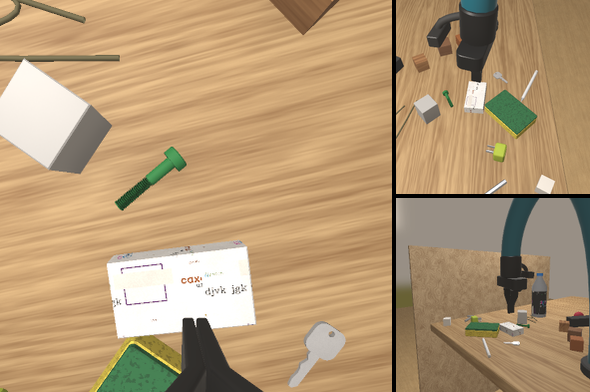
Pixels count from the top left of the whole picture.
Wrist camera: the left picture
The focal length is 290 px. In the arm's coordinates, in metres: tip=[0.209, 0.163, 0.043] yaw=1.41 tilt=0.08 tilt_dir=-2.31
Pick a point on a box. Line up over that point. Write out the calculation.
Box: at (182, 288)
Spot straight below the gripper: (188, 298)
Offset right in the picture ≈ -0.004 m
Offset up in the picture ≈ 0.005 m
Picture right, in the arm's axes = (cos(yaw), sin(yaw)) = (cos(1.41), sin(1.41)) = (0.160, 0.987)
Picture up, in the arm's axes = (-sin(yaw), cos(yaw)) = (-0.987, 0.160)
Move = offset right × picture right + offset up × picture up = -0.004 × (0.160, 0.987) + 0.005 × (-0.987, 0.160) = (-0.006, -0.003) m
Goal = tip + move = (0.209, 0.163) + (-0.006, -0.003) = (0.203, 0.160) m
Distance to move = √((-0.006)² + (-0.003)²) = 0.007 m
Already lined up (within 0.02 m)? 0.007 < 0.02, so yes
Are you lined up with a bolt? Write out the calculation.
Bolt: at (153, 178)
Spot straight below the gripper: (188, 298)
Offset right in the picture ≈ -0.024 m
Offset up in the picture ≈ 0.070 m
Picture right, in the arm's axes = (cos(yaw), sin(yaw)) = (cos(1.41), sin(1.41)) = (0.160, 0.987)
Picture up, in the arm's axes = (-sin(yaw), cos(yaw)) = (-0.987, 0.160)
Move = offset right × picture right + offset up × picture up = -0.024 × (0.160, 0.987) + 0.070 × (-0.987, 0.160) = (-0.073, -0.012) m
Goal = tip + move = (0.209, 0.163) + (-0.073, -0.012) = (0.136, 0.151) m
Distance to move = √((-0.073)² + (-0.012)²) = 0.074 m
Lined up (within 0.02 m)? 0.074 ≥ 0.02, so no
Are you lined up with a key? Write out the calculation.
Key: at (318, 349)
Spot straight below the gripper: (188, 298)
Offset right in the picture ≈ 0.085 m
Offset up in the picture ≈ -0.038 m
Picture right, in the arm's axes = (cos(yaw), sin(yaw)) = (cos(1.41), sin(1.41)) = (0.160, 0.987)
Picture up, in the arm's axes = (-sin(yaw), cos(yaw)) = (-0.987, 0.160)
Move = offset right × picture right + offset up × picture up = 0.085 × (0.160, 0.987) + (-0.038) × (-0.987, 0.160) = (0.051, 0.078) m
Goal = tip + move = (0.209, 0.163) + (0.051, 0.078) = (0.260, 0.241) m
Distance to move = √(0.051² + 0.078²) = 0.093 m
Lined up (within 0.02 m)? 0.093 ≥ 0.02, so no
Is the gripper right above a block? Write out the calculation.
Block: at (48, 121)
Spot straight below the gripper: (188, 298)
Offset right in the picture ≈ -0.072 m
Offset up in the picture ≈ 0.096 m
Picture right, in the arm's axes = (cos(yaw), sin(yaw)) = (cos(1.41), sin(1.41)) = (0.160, 0.987)
Picture up, in the arm's axes = (-sin(yaw), cos(yaw)) = (-0.987, 0.160)
Move = offset right × picture right + offset up × picture up = -0.072 × (0.160, 0.987) + 0.096 × (-0.987, 0.160) = (-0.106, -0.056) m
Goal = tip + move = (0.209, 0.163) + (-0.106, -0.056) = (0.103, 0.107) m
Distance to move = √((-0.106)² + (-0.056)²) = 0.120 m
Lined up (within 0.02 m)? 0.120 ≥ 0.02, so no
